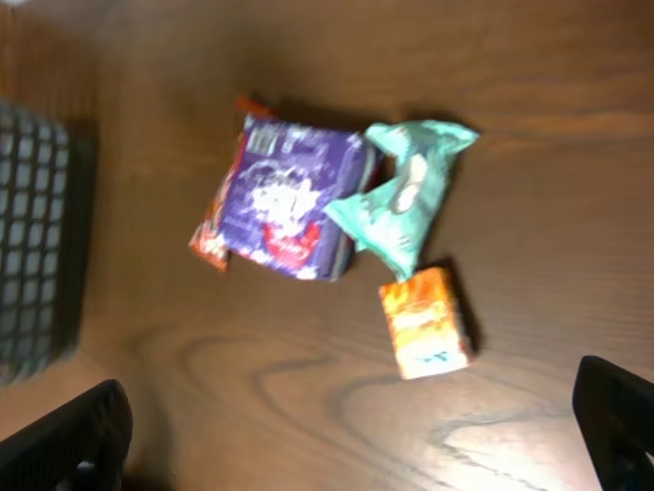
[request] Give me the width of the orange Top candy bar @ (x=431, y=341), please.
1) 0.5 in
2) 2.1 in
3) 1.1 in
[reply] 2) 2.1 in
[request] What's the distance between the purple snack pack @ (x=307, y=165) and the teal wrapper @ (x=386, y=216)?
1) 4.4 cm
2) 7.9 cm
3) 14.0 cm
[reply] 2) 7.9 cm
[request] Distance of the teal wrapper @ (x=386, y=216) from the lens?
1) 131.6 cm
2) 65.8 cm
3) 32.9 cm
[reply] 3) 32.9 cm
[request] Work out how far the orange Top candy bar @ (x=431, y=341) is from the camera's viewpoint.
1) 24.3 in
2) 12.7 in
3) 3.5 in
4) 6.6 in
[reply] 2) 12.7 in
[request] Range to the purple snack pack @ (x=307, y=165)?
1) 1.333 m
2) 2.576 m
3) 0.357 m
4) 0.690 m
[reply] 3) 0.357 m
